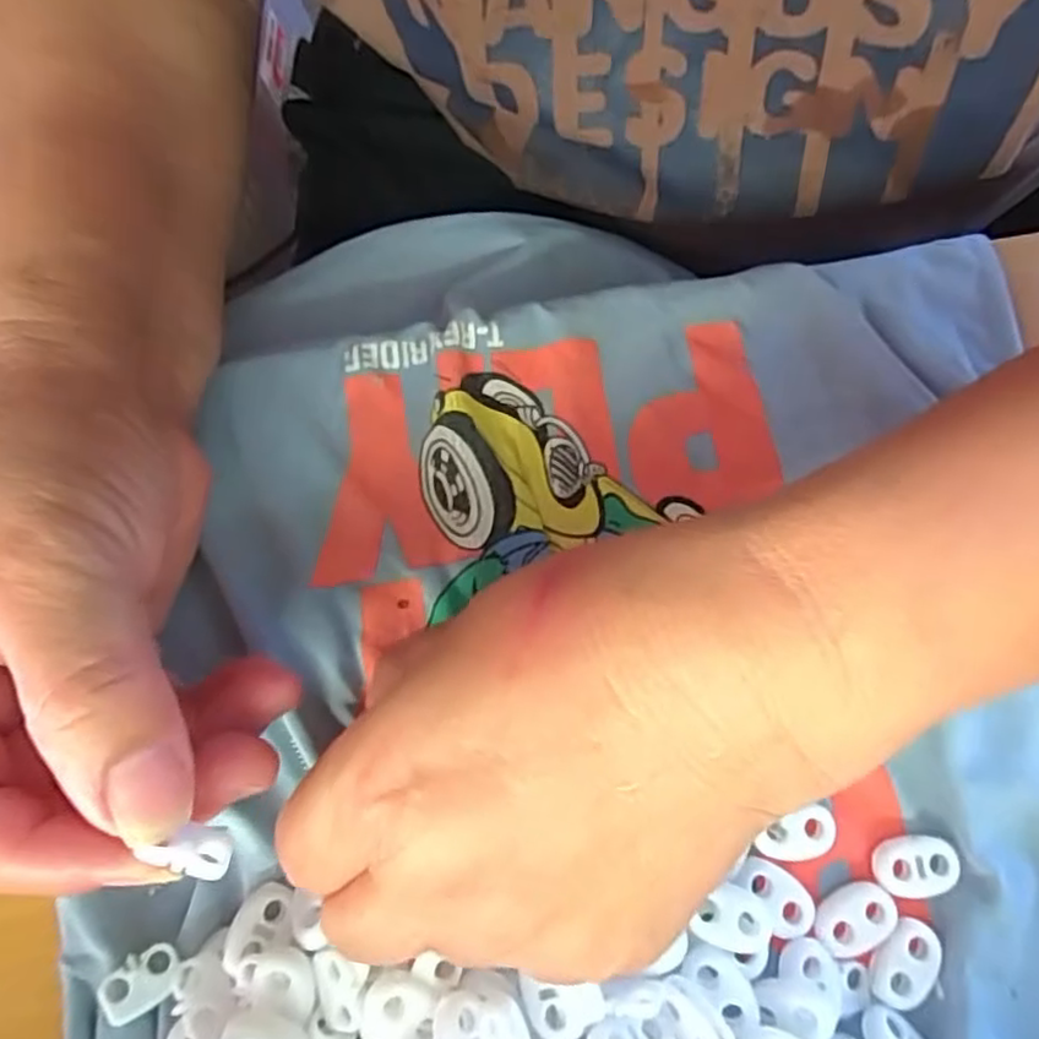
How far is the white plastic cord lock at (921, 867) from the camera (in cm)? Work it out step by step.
Edge pixels: (871, 867), (961, 867)
Actual size ≈ 2.4 cm
Size in pixels = 961 - 871 = 90 px
Focal length ≈ 780 px
Distance from the camera = focal length · actual size / size in pixels = 780 · 2.4 / 90 = 20.8 cm
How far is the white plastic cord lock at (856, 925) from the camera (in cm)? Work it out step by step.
Edge pixels: (824, 946), (885, 891)
Actual size ≈ 2.1 cm
Size in pixels = √((885 - 824)² + (946 - 891)²) = 82 px
Distance from the camera = focal length · actual size / size in pixels = 780 · 2.1 / 82 = 20.0 cm
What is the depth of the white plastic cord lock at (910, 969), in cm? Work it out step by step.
Edge pixels: (905, 917), (905, 1011)
Actual size ≈ 2.4 cm
Size in pixels = 1011 - 917 = 94 px
Distance from the camera = focal length · actual size / size in pixels = 780 · 2.4 / 94 = 19.9 cm
